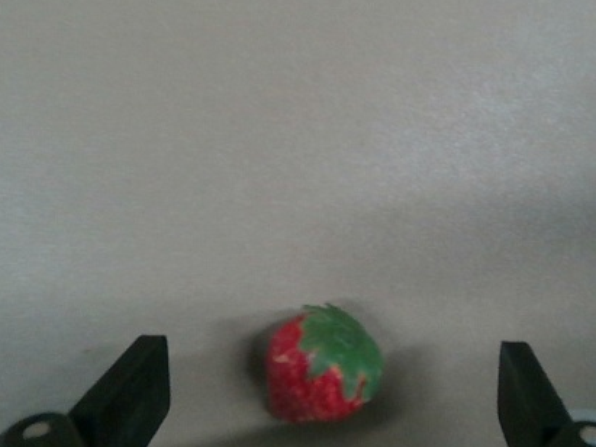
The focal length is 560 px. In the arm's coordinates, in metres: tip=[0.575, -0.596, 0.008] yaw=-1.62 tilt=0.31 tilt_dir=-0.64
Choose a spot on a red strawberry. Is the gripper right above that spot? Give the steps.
Red strawberry: at (325, 363)
Going straight down, the gripper lands at: (334, 372)
Gap right in the image ≈ -0.004 m
Gap up in the image ≈ 0.006 m
Image right, in the arm's axes = (cos(yaw), sin(yaw)) = (cos(-1.62), sin(-1.62)) = (-0.049, -0.999)
Image up, in the arm's axes = (-sin(yaw), cos(yaw)) = (0.999, -0.049)
Move = gap right * image right + gap up * image up = -0.004 * (-0.049, -0.999) + 0.006 * (0.999, -0.049) = (0.006, 0.004) m
Target = tip + move = (0.575, -0.596) + (0.006, 0.004) = (0.581, -0.592) m
Length of the move = sqrt(0.006^2 + 0.004^2) = 0.007 m
Lined up (within 0.02 m)? 0.007 < 0.02, so yes
